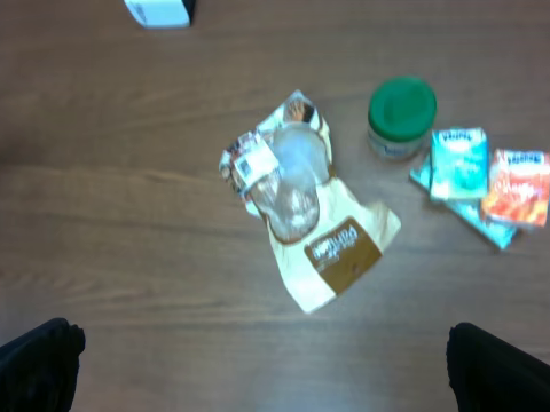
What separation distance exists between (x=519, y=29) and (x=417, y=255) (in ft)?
0.98

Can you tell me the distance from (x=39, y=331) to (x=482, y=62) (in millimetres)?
514

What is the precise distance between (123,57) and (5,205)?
0.29 meters

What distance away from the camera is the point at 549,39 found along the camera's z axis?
433 mm

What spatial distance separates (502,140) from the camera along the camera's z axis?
0.42 m

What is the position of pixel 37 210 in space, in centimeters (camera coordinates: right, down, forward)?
(-35.8, 0.6, 55.1)

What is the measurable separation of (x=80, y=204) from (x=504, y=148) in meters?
0.56

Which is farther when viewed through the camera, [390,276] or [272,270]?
[272,270]

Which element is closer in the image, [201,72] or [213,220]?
[213,220]

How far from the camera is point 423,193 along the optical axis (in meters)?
0.43

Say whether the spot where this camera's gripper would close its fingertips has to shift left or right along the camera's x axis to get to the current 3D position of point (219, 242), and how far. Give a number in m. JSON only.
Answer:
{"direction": "left", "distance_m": 0.070}

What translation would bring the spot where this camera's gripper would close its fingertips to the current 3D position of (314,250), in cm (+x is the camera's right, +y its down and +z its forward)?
(4.5, 1.4, 31.6)

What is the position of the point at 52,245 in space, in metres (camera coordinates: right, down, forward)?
(-0.325, 0.058, 0.534)

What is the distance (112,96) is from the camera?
0.56 meters

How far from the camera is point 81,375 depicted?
19.23 inches

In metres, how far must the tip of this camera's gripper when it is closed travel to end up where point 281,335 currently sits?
0.36

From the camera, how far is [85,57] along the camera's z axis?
58.4 centimetres

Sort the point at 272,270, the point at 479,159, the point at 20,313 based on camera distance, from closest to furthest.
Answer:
1. the point at 479,159
2. the point at 272,270
3. the point at 20,313

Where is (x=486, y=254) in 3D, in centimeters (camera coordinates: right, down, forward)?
(23.1, 5.3, 40.7)

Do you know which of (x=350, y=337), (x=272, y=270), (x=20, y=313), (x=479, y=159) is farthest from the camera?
(x=20, y=313)

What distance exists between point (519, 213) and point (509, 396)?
343 millimetres

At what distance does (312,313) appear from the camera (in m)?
0.44

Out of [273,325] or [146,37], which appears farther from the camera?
[146,37]

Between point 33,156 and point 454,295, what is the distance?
2.037 ft

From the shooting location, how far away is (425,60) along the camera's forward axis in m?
0.46

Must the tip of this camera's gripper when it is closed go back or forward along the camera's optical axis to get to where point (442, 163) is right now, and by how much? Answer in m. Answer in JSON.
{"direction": "forward", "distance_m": 0.292}

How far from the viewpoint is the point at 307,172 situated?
420 millimetres
